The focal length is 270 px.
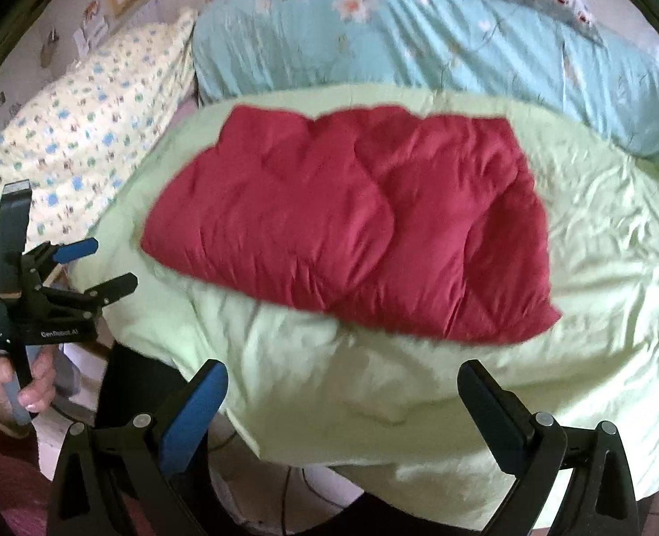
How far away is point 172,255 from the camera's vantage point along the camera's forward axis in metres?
0.285

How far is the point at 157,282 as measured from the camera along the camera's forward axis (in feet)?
1.059

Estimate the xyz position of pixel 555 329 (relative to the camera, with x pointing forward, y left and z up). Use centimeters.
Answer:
(17.7, -19.9, -5.1)

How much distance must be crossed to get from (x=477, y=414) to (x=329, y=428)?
157 mm

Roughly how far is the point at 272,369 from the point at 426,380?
0.145 meters

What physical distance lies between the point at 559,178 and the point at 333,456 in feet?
1.565

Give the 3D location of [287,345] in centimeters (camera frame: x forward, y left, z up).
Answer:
(26.3, 4.2, -7.6)

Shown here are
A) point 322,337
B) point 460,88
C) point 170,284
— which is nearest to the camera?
point 322,337

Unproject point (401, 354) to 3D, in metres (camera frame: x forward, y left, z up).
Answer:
(0.215, -0.060, -0.072)

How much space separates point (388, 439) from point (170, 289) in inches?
12.20

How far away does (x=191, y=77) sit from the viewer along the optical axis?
0.605m

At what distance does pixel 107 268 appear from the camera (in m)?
0.355

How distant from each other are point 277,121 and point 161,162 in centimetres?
38.2

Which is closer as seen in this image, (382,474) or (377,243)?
(382,474)

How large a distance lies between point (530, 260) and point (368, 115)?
0.850 feet

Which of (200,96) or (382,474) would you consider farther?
(200,96)

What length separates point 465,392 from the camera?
9.0 cm

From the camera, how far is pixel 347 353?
24.2 cm

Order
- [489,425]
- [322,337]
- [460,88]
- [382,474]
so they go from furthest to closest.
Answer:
[460,88] → [322,337] → [382,474] → [489,425]

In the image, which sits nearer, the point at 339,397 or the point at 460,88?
the point at 339,397

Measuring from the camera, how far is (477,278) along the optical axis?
17.8 cm

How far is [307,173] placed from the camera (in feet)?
0.869

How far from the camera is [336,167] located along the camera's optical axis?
261 mm
